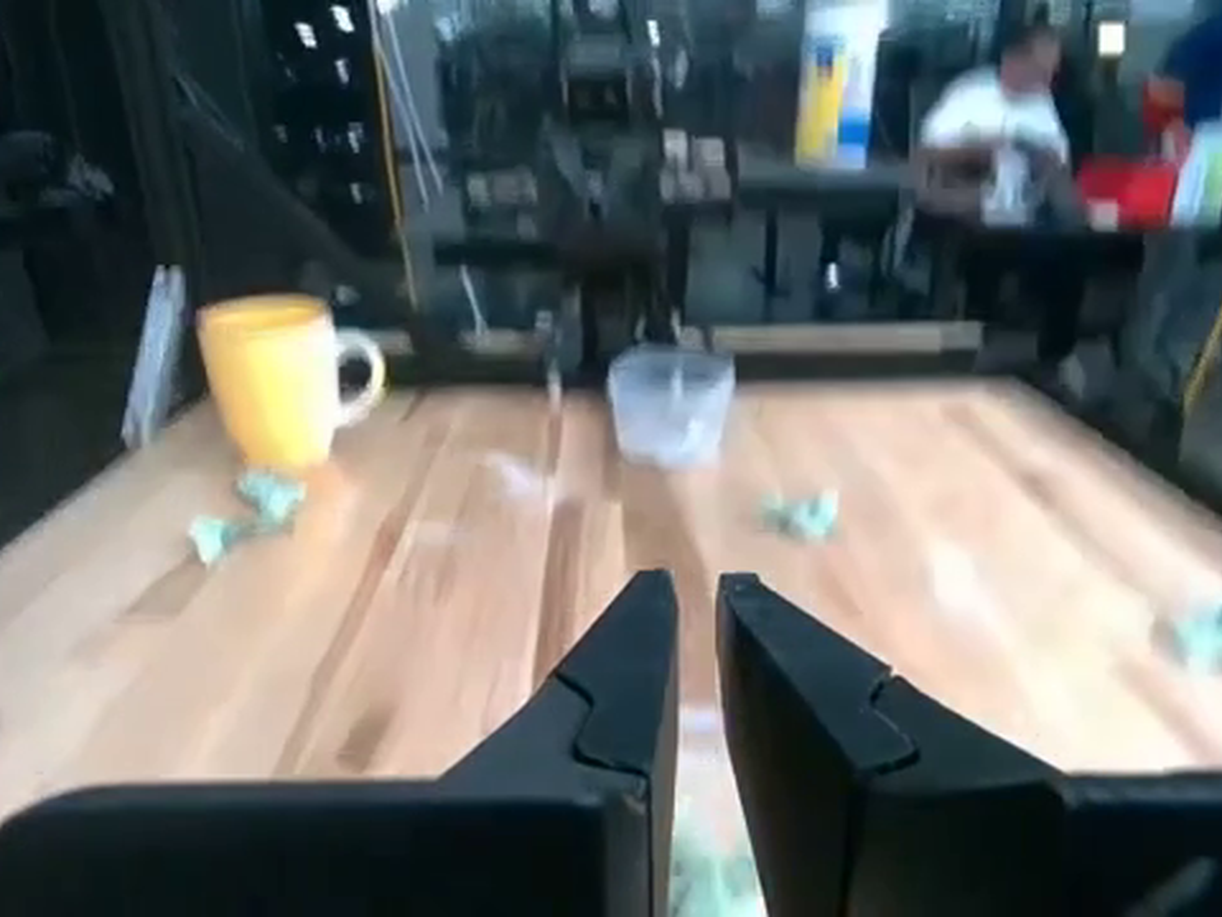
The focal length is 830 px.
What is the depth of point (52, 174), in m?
0.77
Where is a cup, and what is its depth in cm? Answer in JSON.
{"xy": [276, 347], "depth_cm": 53.2}
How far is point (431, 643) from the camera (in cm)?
39.9
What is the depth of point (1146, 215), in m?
2.17
